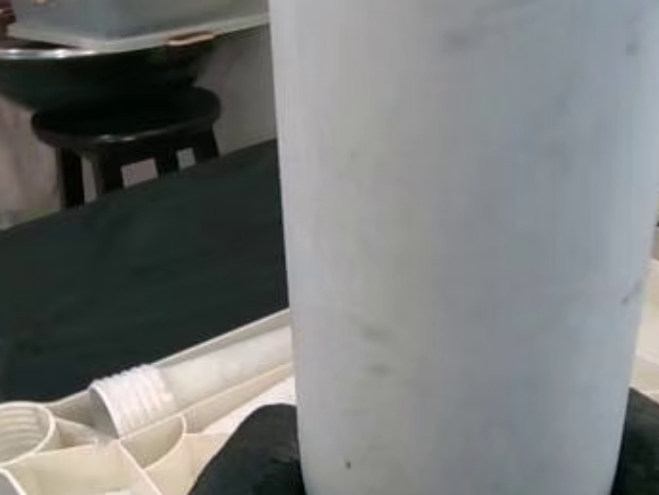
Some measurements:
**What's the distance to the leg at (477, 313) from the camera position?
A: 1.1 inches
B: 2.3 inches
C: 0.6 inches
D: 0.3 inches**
B

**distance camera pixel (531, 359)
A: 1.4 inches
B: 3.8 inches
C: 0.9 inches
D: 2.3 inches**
D

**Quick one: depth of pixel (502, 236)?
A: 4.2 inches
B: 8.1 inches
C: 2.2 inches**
C

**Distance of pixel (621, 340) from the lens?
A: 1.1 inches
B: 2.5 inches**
B

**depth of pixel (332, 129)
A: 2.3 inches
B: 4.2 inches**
A

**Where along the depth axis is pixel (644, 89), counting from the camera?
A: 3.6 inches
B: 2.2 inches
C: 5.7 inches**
B

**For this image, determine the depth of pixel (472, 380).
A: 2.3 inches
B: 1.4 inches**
A

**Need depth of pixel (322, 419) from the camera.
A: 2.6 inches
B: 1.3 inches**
A

